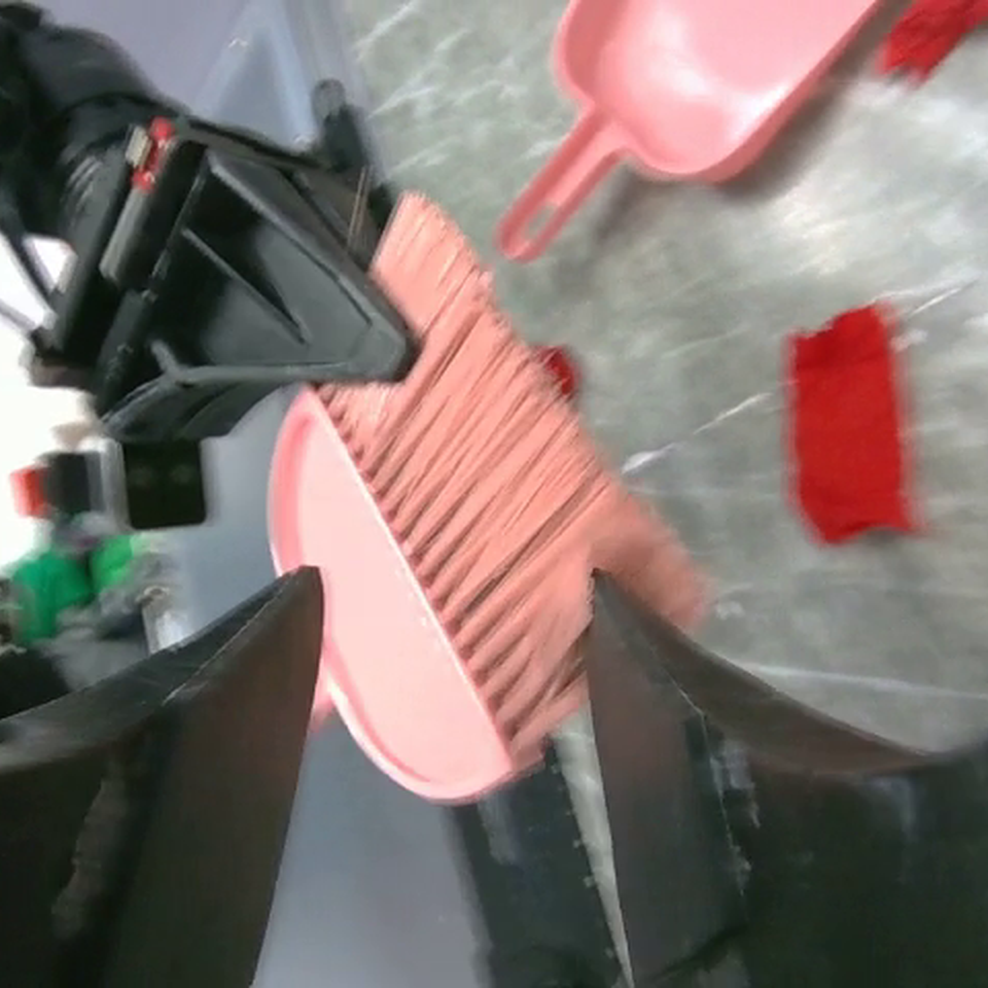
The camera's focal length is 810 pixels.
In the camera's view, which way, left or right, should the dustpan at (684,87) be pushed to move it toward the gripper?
left
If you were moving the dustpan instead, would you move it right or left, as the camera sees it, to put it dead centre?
left
